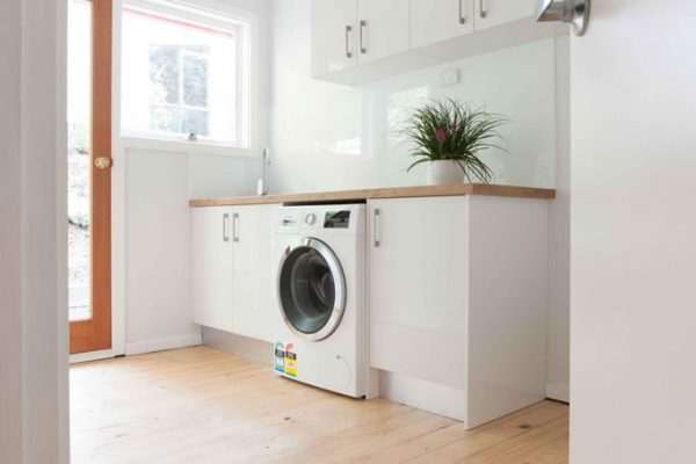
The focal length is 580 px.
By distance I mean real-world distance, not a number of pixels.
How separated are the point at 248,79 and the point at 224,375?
81.1 inches

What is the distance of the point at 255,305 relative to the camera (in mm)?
3137

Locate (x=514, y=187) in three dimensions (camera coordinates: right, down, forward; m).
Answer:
(0.66, -0.18, 2.28)

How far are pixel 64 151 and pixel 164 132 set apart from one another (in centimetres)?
356

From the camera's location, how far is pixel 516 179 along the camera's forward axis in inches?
104

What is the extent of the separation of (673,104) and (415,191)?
1.79 metres

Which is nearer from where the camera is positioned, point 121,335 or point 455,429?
point 455,429

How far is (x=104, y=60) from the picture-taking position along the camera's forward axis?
331 centimetres

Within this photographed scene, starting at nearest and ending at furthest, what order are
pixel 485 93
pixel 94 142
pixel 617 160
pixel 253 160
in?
pixel 617 160 → pixel 485 93 → pixel 94 142 → pixel 253 160

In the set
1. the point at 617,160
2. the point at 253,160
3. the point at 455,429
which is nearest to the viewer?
the point at 617,160

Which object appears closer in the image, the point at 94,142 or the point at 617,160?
the point at 617,160

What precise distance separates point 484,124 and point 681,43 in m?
2.26

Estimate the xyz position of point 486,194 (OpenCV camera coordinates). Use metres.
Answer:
(0.52, -0.14, 2.14)

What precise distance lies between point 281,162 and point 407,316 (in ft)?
6.48

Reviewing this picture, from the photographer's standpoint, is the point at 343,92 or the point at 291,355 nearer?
the point at 291,355

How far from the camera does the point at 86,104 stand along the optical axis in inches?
130

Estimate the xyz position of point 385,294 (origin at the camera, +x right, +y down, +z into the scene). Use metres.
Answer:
(0.16, 0.26, 2.38)

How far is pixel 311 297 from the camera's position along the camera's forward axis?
9.17ft

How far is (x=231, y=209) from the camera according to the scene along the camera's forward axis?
10.9ft

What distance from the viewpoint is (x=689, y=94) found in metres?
0.44

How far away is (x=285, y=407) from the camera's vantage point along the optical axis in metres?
2.37

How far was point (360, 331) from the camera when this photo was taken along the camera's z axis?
2.45m

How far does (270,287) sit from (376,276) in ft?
2.67
